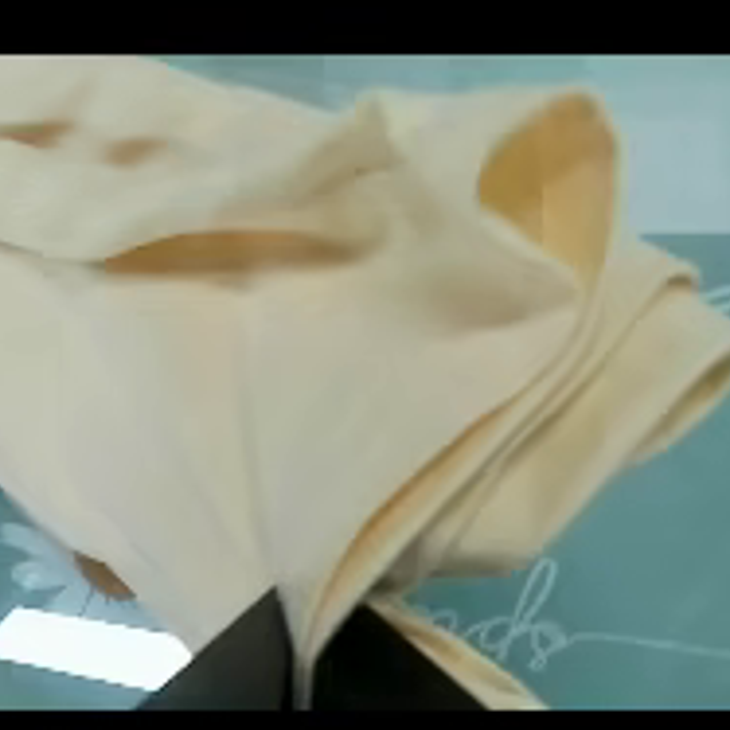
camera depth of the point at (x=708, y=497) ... 11.2 inches
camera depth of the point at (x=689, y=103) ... 10.2 inches
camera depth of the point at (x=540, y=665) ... 12.6 inches
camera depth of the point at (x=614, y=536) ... 11.8 inches
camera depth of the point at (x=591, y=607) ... 12.1 inches
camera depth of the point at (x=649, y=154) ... 10.4 inches
